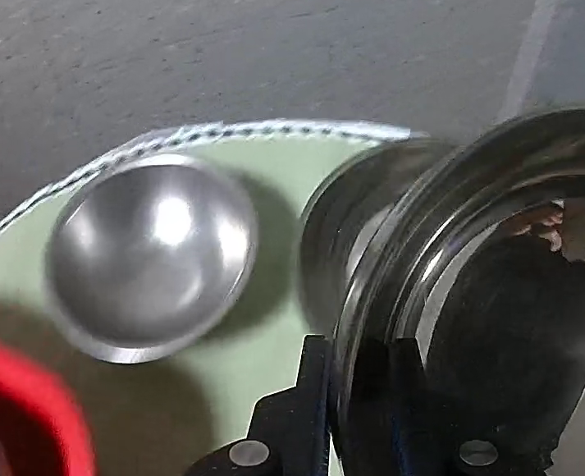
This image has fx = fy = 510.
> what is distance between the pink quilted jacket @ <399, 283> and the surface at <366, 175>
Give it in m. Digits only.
No pink quilted jacket visible.
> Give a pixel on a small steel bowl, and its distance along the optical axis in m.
<154, 254>, 0.301 m
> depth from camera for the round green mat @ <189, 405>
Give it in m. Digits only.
0.263
